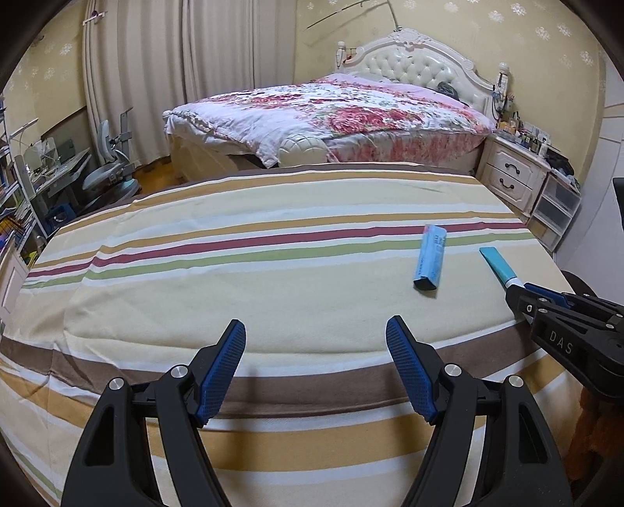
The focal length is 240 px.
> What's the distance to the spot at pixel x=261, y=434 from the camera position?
100 mm
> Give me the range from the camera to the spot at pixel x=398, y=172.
301 mm
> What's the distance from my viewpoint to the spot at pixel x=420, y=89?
1335 mm
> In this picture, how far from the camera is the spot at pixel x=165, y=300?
158 mm
